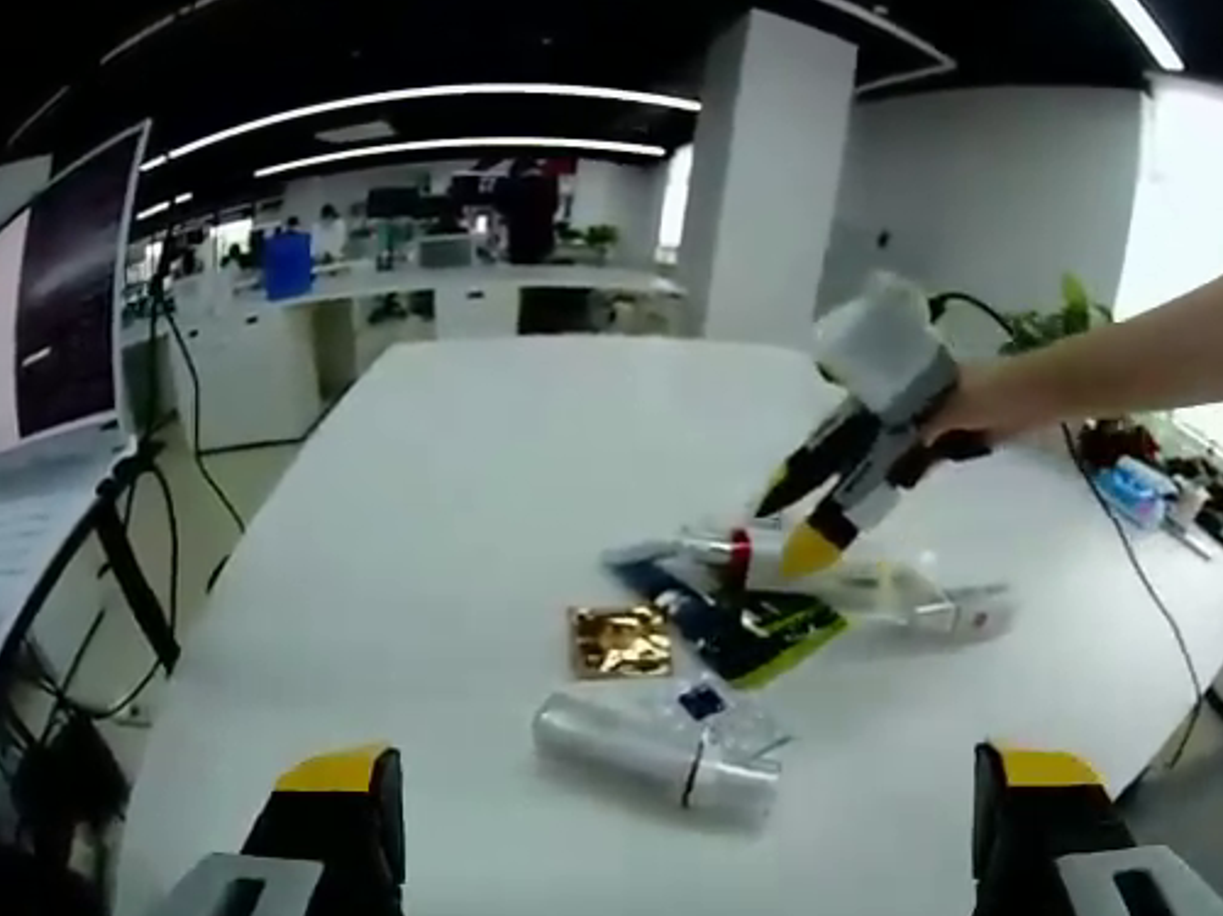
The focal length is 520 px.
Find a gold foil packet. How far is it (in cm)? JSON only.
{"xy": [613, 641], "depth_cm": 32.2}
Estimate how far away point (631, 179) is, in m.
4.864
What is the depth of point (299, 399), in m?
1.966
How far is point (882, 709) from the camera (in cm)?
29.6
